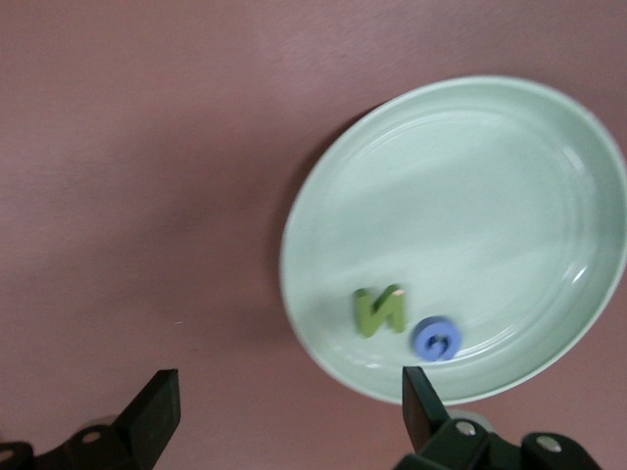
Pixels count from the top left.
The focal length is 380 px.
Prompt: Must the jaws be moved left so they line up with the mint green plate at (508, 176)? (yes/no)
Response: no

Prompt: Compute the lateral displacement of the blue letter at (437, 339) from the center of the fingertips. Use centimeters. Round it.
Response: Close to 9 cm right.

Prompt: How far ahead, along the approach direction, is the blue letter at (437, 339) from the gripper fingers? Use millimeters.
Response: Roughly 86 mm ahead of the tips.

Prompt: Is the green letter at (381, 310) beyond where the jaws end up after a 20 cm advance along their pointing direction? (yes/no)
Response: no

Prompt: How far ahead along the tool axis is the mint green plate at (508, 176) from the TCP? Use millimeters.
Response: The mint green plate at (508, 176) is 65 mm ahead.

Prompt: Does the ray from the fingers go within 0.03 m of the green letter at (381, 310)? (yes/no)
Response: no

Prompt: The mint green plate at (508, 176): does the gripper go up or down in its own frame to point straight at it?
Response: For pointing at the mint green plate at (508, 176), the required vertical shift in gripper coordinates is up.

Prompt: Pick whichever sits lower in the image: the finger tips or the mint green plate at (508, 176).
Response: In the image, the finger tips appear lower than the mint green plate at (508, 176).

